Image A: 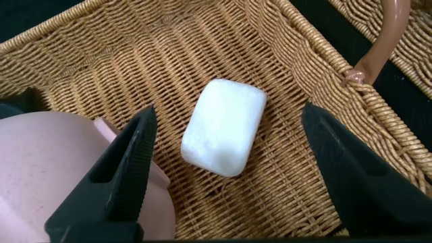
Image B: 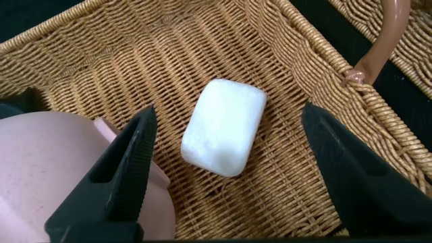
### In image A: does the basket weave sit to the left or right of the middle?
Left.

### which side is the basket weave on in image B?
Left.

